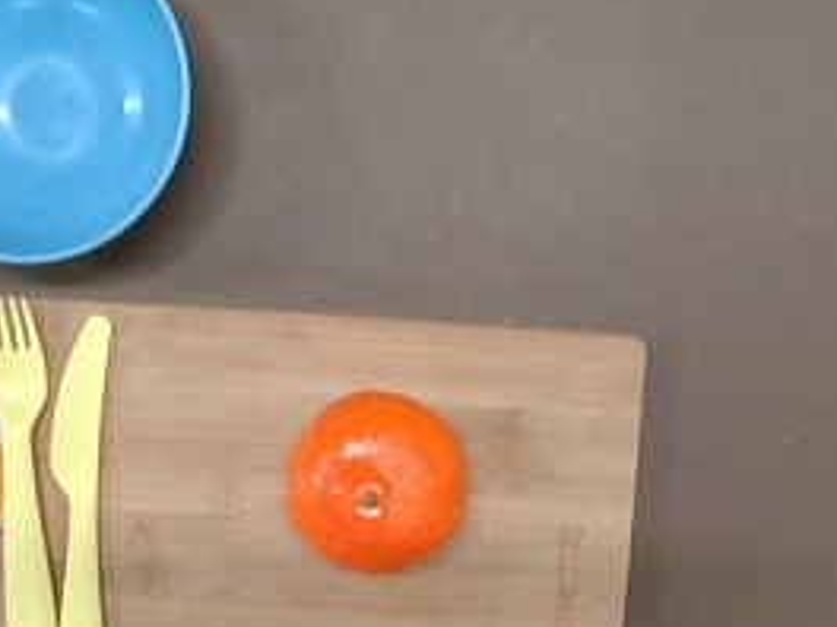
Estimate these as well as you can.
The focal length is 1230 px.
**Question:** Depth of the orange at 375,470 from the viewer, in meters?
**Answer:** 0.47

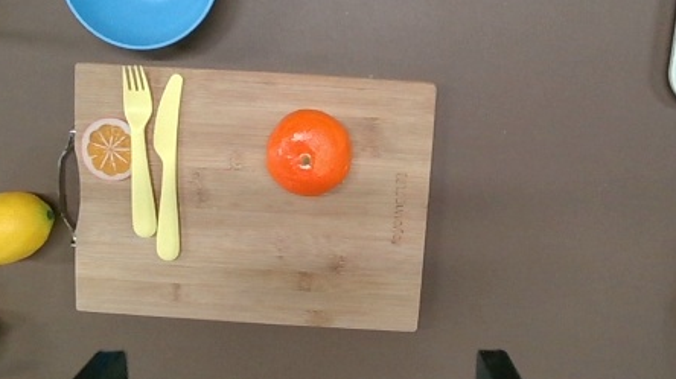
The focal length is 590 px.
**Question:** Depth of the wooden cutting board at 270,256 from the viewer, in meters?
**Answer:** 0.56

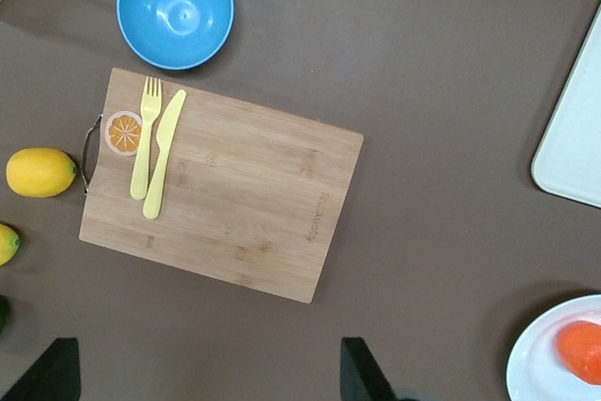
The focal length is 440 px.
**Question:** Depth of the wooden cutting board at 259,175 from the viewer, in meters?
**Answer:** 0.57

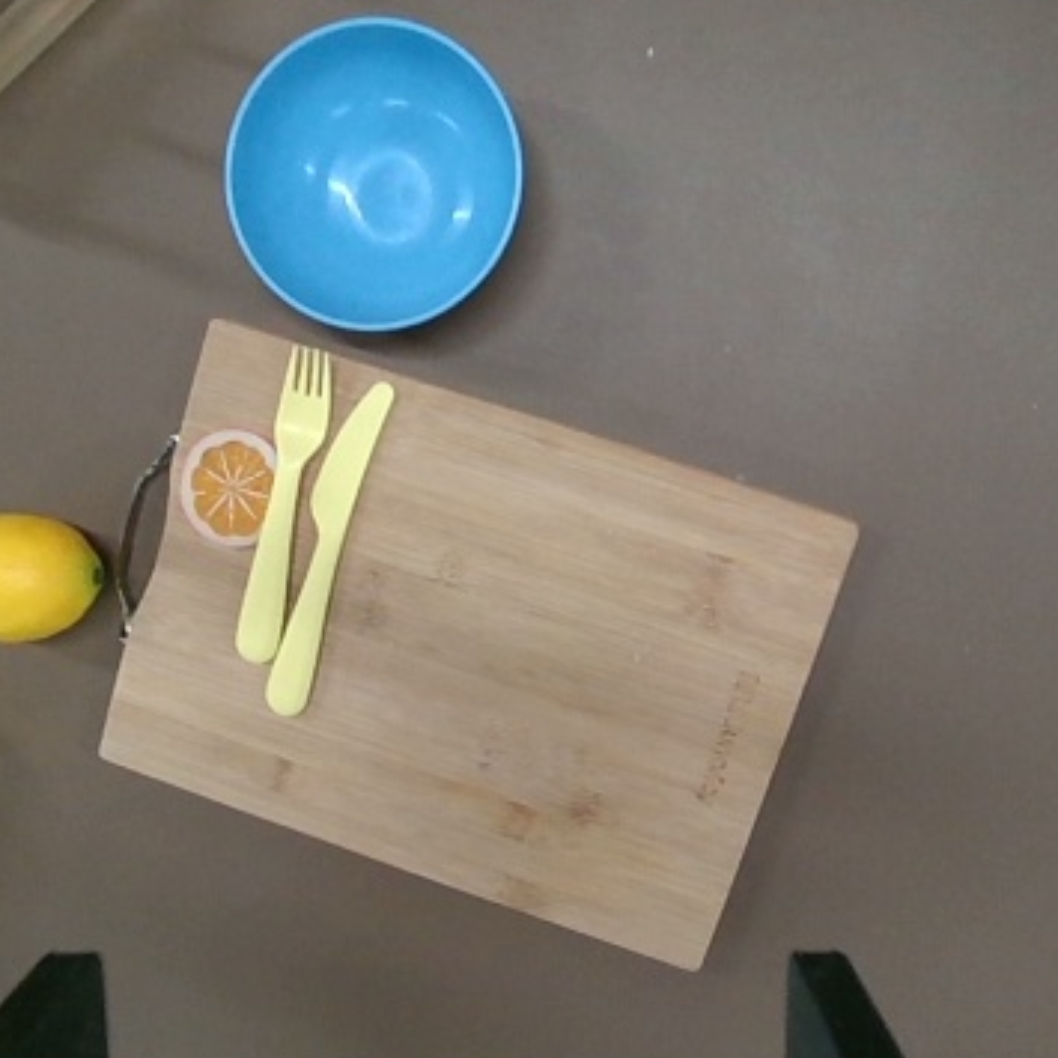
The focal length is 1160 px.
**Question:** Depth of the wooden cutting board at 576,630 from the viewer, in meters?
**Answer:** 0.56

